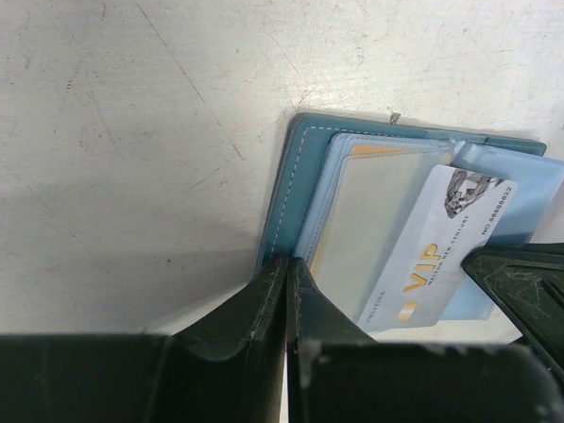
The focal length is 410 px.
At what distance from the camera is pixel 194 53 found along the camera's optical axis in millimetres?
103

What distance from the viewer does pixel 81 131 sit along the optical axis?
0.099 meters

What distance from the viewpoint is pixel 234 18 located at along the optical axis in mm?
104

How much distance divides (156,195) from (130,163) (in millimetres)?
12

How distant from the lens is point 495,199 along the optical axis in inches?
6.97

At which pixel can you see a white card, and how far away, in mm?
[441,234], 179 mm

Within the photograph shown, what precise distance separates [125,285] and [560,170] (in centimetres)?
19.2

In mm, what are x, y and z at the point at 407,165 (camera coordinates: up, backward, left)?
(17, -152, -48)

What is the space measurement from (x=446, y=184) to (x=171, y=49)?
0.117 metres

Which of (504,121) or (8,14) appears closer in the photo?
(8,14)

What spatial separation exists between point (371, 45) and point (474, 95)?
63 mm

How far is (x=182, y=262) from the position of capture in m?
0.132

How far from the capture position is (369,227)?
0.526ft

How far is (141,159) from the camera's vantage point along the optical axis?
0.109 metres

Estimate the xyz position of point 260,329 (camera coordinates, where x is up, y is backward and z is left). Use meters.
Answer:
(-0.023, -0.081, 0.004)

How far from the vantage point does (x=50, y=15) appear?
0.086 metres

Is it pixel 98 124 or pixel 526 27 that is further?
pixel 526 27

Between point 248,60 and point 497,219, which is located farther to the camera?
point 497,219
